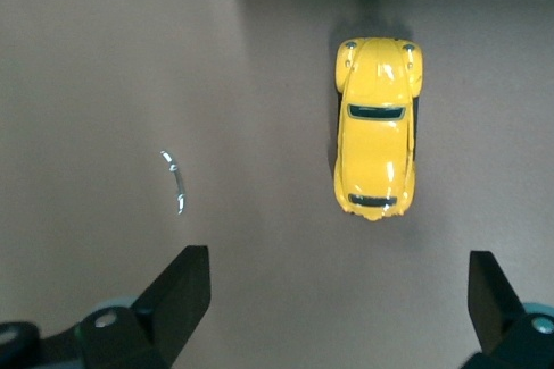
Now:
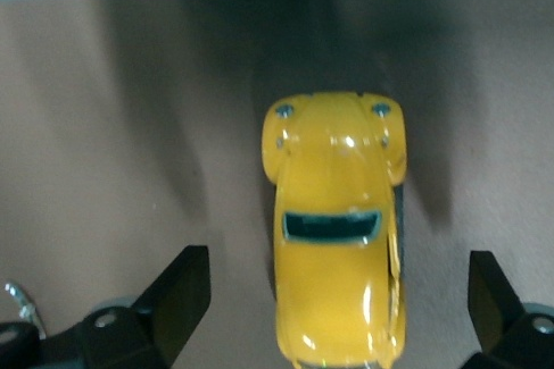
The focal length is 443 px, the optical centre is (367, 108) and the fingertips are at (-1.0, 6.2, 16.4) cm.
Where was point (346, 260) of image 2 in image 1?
[382, 132]
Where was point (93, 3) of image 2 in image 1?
out of view
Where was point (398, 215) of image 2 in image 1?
[415, 112]
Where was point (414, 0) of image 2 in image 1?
out of view
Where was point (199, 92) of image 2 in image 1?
[295, 32]
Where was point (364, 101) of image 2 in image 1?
[399, 43]
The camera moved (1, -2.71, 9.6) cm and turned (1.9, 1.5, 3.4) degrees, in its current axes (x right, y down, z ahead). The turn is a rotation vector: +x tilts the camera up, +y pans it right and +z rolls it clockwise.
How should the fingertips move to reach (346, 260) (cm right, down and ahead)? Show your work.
In image 1: (382, 132)
Lens distortion: small
Without the rotation = (382, 132) rotated by (-1.9, -1.5, -3.4) degrees = (372, 146)
Shift in y = 146 - 260 = -114 px
Pixels from centre = 146 - 108 = 38 px
Depth = (focal length * move down - pixels from centre * move ahead) / shift = (443 * (-2.71) - 38 * 9.6) / (-114) = (-1200.53 - 364.8) / (-114) = -1565.33 / (-114) = 13.7 cm
Right of the camera = (x - centre x) * depth / focal length = (346 - 367) * 13.7 / 443 = -0.6 cm
Down from the camera = (y - centre y) * depth / focal length = (260 - 108) * 13.7 / 443 = 4.7 cm
From the fingertips = (right, down, depth) - fingertips = (-0.6, 4.7, 13.7) - (-1.0, 6.2, 16.4) = (0.4, -1.5, -2.7) cm
If I closed now, would that point be between the fingertips? maybe
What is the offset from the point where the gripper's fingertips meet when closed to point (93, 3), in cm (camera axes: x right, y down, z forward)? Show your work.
In image 1: out of view, so can't triangulate
Estimated depth: about 15.5 cm
Right of the camera = (x - centre x) * depth / focal length = (93 - 367) * 15.5 / 443 = -9.6 cm
Down from the camera = (y - centre y) * depth / focal length = (3 - 108) * 15.5 / 443 = -3.7 cm
From the fingertips = (right, down, depth) - fingertips = (-9.6, -3.7, 15.5) - (-1.0, 6.2, 16.4) = (-8.6, -9.9, -0.9) cm
If I closed now, would that point be between the fingertips? no
